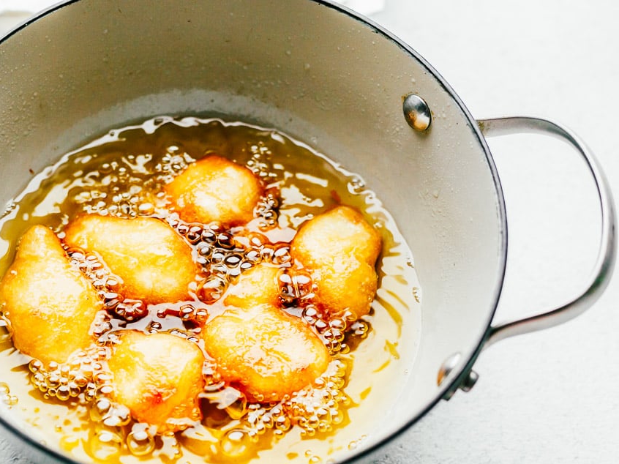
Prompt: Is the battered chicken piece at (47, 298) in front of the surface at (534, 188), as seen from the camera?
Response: Yes.

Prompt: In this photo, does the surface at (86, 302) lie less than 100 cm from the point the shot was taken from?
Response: Yes.

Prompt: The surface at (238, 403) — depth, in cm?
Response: 56 cm, roughly.

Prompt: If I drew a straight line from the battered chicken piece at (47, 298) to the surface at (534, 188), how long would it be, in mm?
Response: About 269 mm apart.

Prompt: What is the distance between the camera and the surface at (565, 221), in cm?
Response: 65 cm, roughly.

